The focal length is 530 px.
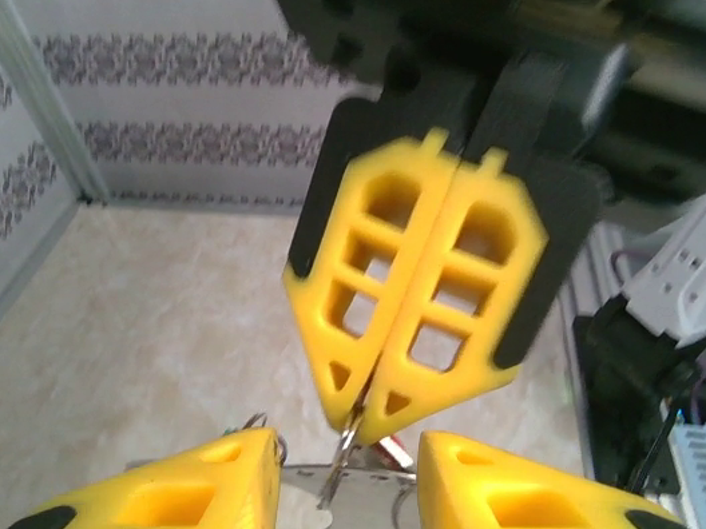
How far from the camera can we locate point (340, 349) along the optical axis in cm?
10.9

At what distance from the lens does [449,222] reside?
9.8cm

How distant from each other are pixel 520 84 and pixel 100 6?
2.366 ft

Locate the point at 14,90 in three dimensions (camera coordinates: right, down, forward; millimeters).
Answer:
(-478, -246, 726)

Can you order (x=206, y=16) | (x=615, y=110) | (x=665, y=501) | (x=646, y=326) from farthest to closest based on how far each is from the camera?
(x=206, y=16) > (x=665, y=501) > (x=646, y=326) > (x=615, y=110)

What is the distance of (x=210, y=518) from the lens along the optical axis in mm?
63

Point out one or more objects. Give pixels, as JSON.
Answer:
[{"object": "ring", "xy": [345, 453]}, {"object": "red tag", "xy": [396, 453]}]

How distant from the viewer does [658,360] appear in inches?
16.92

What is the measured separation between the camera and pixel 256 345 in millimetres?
623

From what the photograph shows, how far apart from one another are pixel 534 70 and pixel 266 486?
0.08m

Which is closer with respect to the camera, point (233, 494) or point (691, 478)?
point (233, 494)

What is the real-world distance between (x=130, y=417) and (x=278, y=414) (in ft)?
0.54

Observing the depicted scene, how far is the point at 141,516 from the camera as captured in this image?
70 mm

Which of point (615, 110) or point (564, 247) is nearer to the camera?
point (564, 247)

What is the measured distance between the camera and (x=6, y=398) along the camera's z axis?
59.2cm

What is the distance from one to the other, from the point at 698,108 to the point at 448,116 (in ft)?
0.18

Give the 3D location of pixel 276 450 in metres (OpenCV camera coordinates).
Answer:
(-0.013, 0.032, 0.089)

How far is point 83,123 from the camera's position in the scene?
795mm
